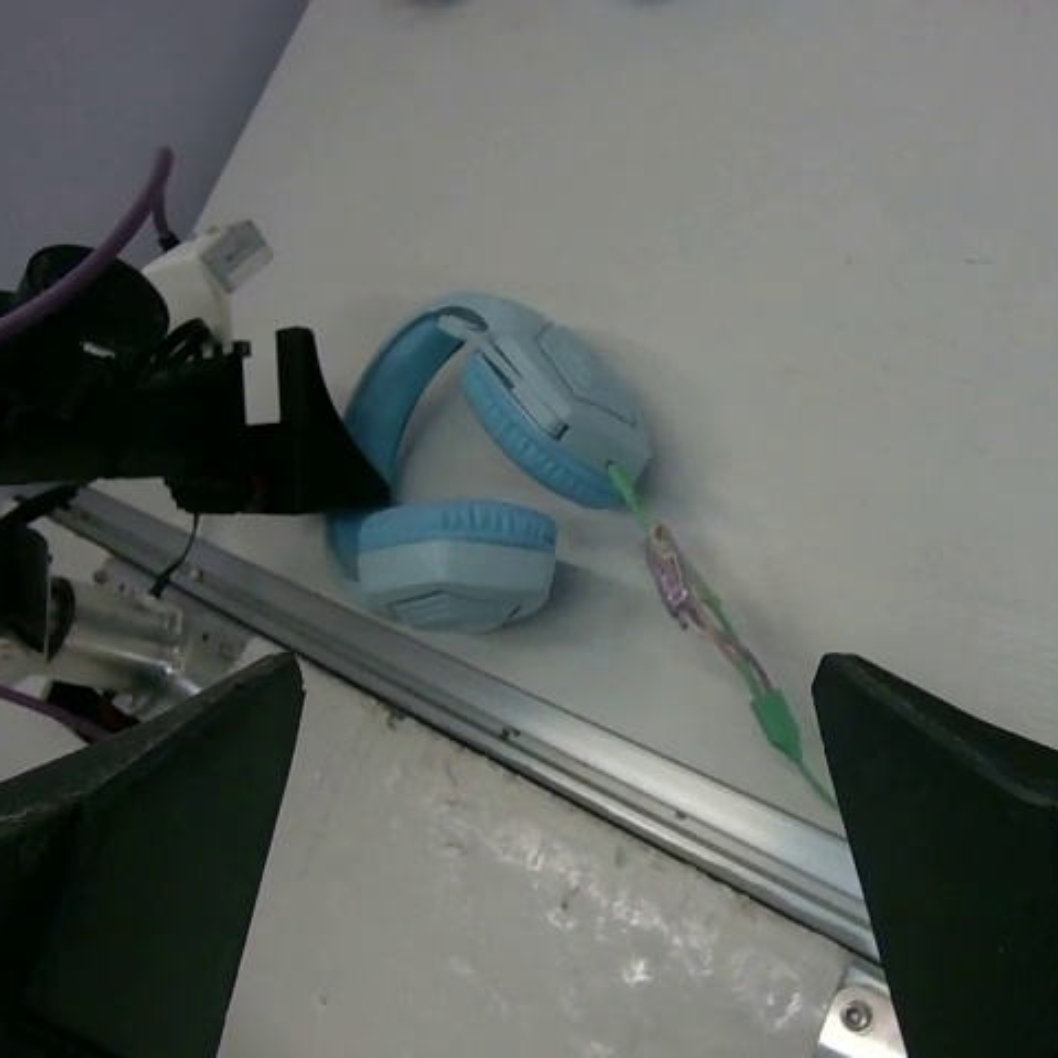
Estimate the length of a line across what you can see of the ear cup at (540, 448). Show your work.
Physical size ≈ 9.6 cm
Opposite edges: (463, 379), (607, 508)
Apparent size = √((607 - 463)² + (508 - 379)²) = 193 px
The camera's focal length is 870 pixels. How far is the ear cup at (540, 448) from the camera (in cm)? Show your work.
Distance = focal length · physical size / apparent size = 870 · 9.6 / 193 = 43.3 cm
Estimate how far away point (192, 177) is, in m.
0.839
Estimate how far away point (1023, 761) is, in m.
0.092
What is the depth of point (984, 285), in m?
0.398
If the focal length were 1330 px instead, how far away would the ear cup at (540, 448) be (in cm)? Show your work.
Distance = focal length · physical size / apparent size = 1330 · 9.6 / 193 = 66.2 cm
